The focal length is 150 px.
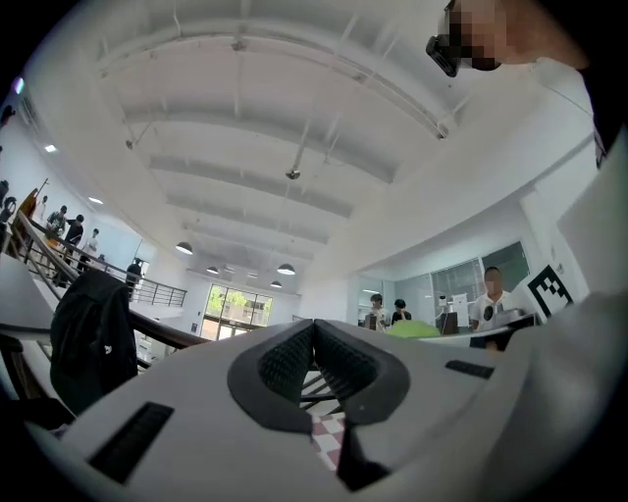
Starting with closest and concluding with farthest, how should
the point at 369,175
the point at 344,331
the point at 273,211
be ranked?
the point at 344,331
the point at 369,175
the point at 273,211

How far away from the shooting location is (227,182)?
2775mm

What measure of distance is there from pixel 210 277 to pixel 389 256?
21.976 ft

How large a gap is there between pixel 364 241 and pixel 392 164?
1.491m

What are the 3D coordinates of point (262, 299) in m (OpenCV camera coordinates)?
(-2.172, 2.164, 6.055)

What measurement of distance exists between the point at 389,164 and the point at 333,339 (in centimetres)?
276.4

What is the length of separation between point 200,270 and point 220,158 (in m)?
5.172

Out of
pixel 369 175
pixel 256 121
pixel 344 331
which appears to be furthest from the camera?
pixel 369 175

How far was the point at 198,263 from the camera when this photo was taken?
551.7cm

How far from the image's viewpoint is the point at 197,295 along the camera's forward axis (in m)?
5.283

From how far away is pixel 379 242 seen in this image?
2.399 metres

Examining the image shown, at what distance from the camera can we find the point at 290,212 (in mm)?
3643

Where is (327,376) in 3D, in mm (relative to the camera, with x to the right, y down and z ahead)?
(10, 89, 86)

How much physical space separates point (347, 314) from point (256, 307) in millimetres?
4312

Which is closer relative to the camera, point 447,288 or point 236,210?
point 447,288

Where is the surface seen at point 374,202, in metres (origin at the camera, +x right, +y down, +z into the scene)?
(1.206, -0.928, 2.715)

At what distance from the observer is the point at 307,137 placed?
6.211 ft

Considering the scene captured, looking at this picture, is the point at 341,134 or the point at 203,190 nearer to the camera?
the point at 341,134

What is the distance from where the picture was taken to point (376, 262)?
7.933ft

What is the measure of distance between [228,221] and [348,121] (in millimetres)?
3860

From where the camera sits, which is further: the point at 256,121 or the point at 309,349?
the point at 256,121

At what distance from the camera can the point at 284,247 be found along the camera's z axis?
202.62 inches

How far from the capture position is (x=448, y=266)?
8.435 ft
